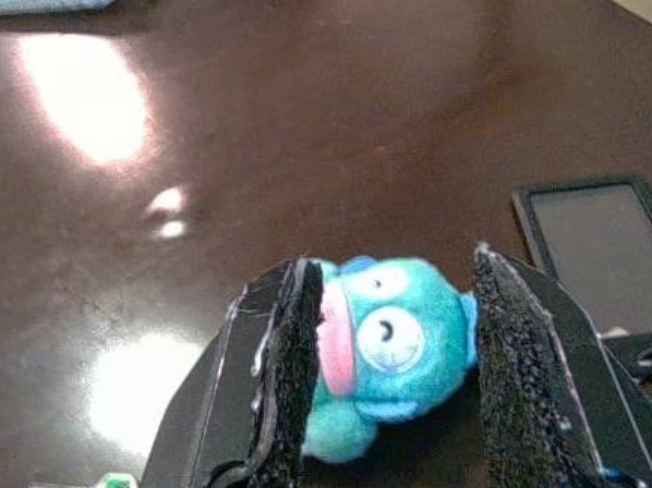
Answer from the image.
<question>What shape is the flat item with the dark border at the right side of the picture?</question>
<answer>It is rectangular.</answer>
<question>Answer this for the image: the turquoise plush keychain near <381, 342> closer to the camera than pixel <460, 189>? (yes/no)</question>
<answer>yes</answer>
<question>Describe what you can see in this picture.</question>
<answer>A turquoise plush toy with big round eyes and pink lips sits between two black gripper jaws on a shiny dark brown table, with a flat dark-edged object off to the right.</answer>
<question>Checking: how far is pixel <396, 59> from my camera right now? Roughly is fine.</question>
<answer>Somewhere near 15 inches.</answer>
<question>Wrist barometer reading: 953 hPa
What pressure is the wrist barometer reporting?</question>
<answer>953 hPa</answer>
<question>Say the depth of pixel <326, 252>. Roughly is fine.</question>
<answer>It's roughly 12 inches from the lens.</answer>
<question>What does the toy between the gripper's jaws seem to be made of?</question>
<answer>It seems to be made of soft plush fabric.</answer>
<question>closer to camera: pixel <87, 72> or pixel <264, 169>?</question>
<answer>Pixel <264, 169>, it seems.</answer>
